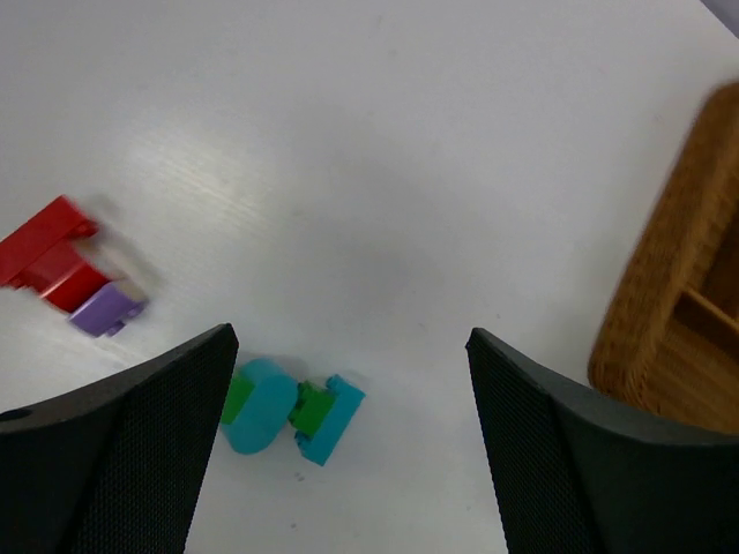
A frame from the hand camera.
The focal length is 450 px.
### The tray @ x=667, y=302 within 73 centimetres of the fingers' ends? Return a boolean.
True

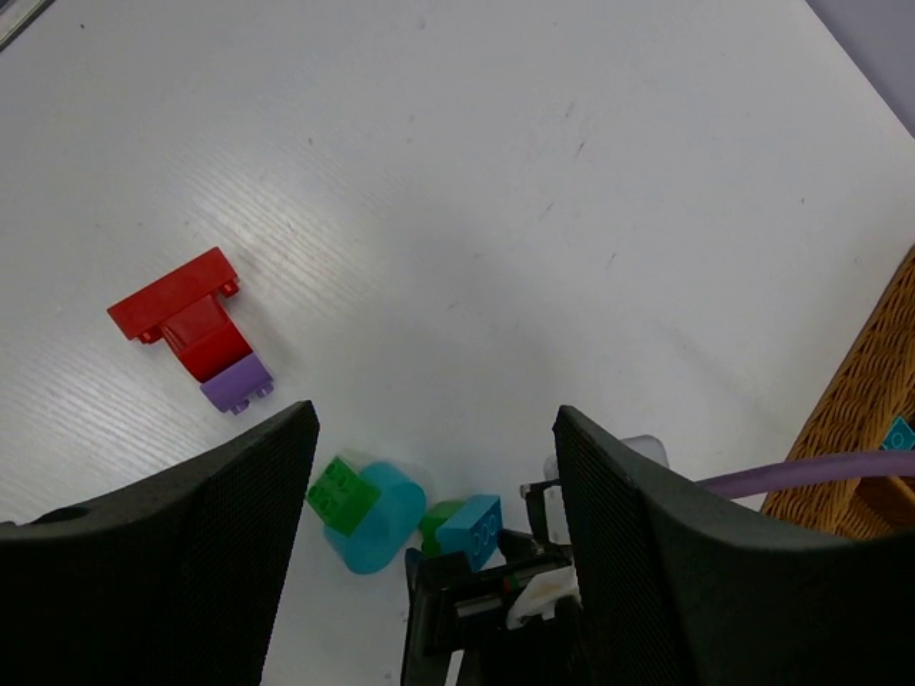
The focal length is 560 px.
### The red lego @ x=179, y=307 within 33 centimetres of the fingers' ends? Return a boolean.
True

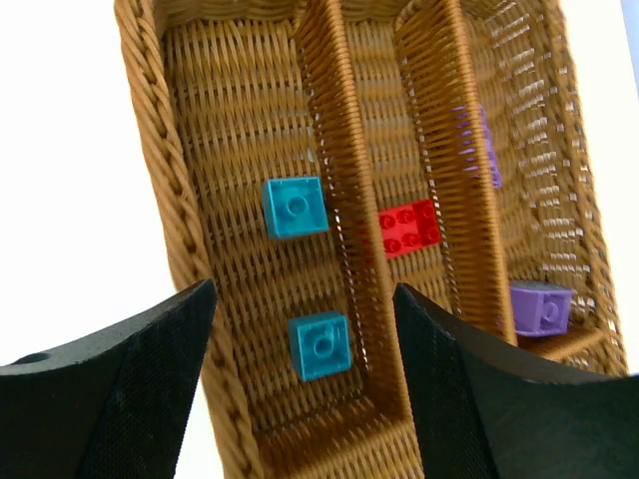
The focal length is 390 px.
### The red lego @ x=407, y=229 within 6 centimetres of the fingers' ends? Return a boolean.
False

